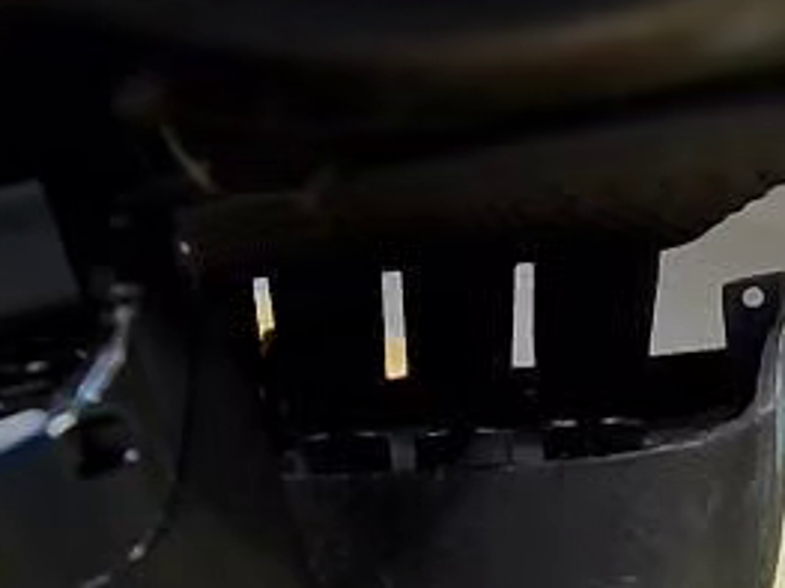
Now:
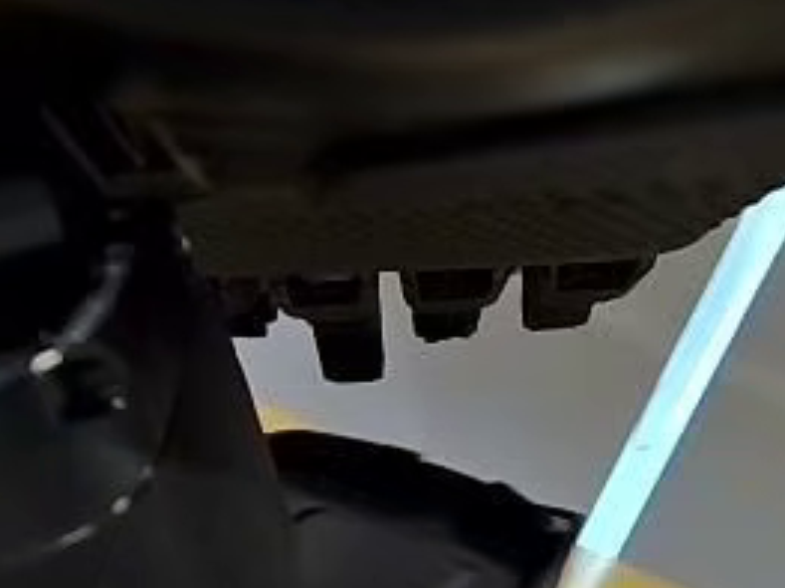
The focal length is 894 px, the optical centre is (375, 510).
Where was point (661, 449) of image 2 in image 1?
out of view
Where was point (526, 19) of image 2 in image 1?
on the gripper
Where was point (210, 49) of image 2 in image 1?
on the gripper
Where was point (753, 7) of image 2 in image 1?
on the gripper
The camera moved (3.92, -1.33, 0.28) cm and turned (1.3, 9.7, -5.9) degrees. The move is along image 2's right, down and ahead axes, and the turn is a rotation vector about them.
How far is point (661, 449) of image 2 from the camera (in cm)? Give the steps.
Match in image 1: out of view, so can't triangulate
Depth by eye ≈ 72.1 cm
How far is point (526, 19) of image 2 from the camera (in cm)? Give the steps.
Match in image 1: it moves with the camera, so can't triangulate
Depth by eye ≈ 4.8 cm
